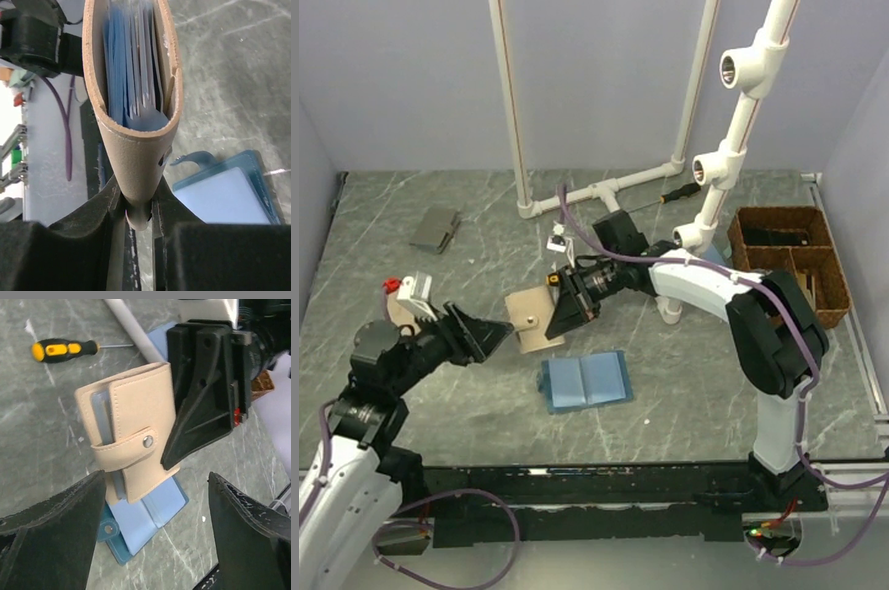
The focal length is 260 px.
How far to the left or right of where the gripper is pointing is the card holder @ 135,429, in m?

left by 0.018 m

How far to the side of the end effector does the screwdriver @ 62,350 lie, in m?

left by 0.130 m

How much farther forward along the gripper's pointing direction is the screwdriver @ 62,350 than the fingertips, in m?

0.224 m

